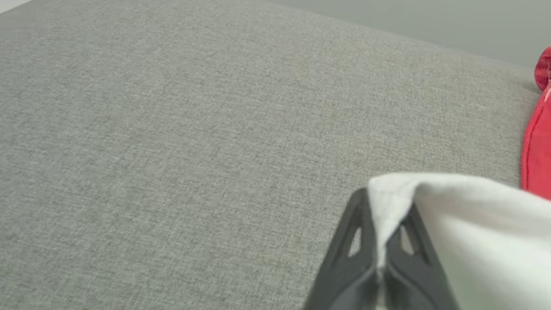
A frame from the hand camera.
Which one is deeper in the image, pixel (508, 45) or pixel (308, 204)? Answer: pixel (508, 45)
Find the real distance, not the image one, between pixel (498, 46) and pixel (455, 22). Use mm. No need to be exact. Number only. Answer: 70
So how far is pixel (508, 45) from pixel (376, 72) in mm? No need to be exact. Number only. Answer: 369
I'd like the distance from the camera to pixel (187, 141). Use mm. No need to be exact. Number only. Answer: 233
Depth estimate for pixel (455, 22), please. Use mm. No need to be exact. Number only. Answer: 567
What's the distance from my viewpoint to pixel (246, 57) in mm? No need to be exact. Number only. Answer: 304
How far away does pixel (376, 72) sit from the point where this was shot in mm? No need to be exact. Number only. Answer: 303
